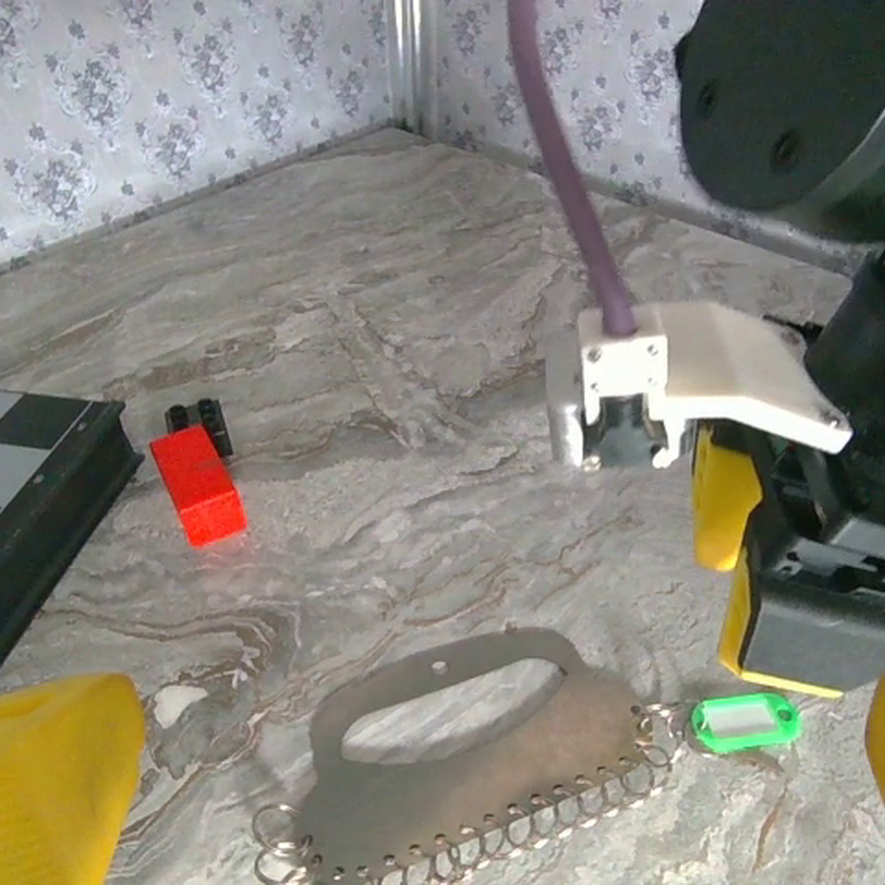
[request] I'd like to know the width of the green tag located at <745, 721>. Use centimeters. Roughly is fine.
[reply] 2 cm
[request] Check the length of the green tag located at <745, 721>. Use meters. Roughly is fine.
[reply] 0.05 m
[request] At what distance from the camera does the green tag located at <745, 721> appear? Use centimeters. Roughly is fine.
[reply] 31 cm
